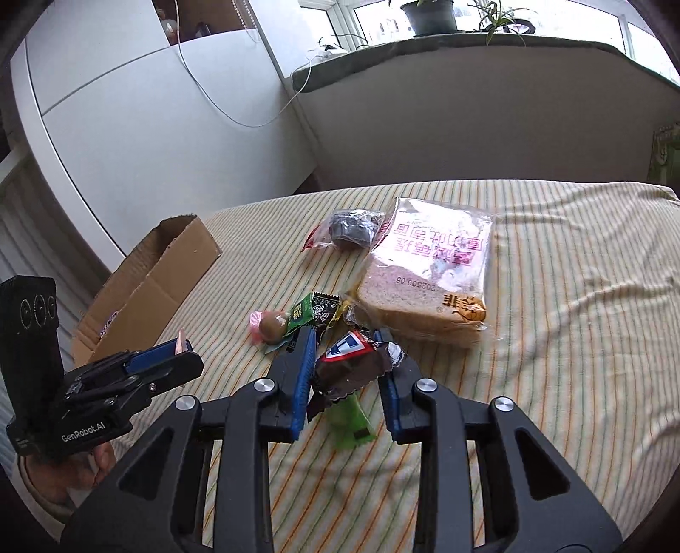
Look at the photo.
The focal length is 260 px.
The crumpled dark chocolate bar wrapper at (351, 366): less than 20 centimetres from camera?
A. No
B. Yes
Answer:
B
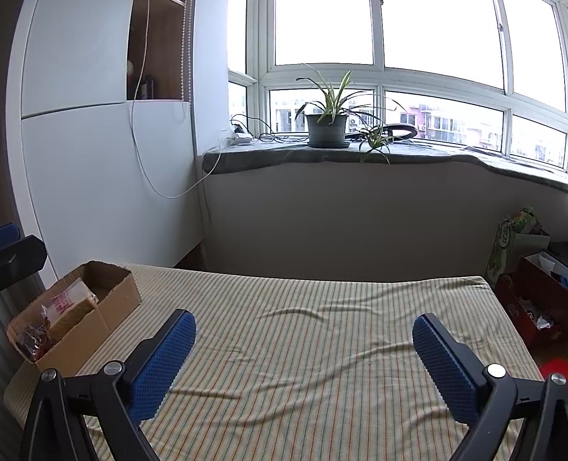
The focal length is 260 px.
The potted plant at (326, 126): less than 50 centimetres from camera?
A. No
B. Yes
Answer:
A
